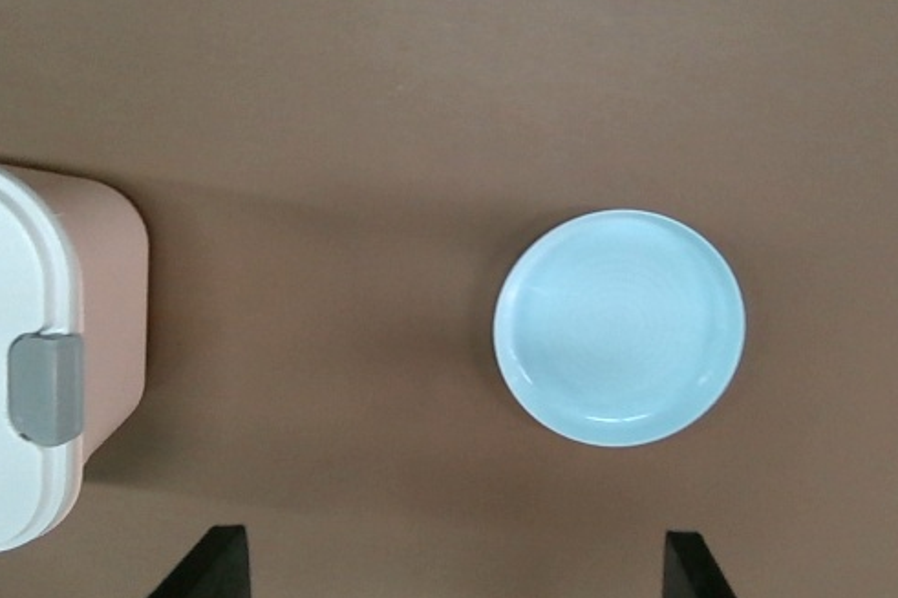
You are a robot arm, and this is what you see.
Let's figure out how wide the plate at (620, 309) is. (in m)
approx. 0.184 m
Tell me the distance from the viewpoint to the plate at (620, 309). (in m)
approx. 0.534 m
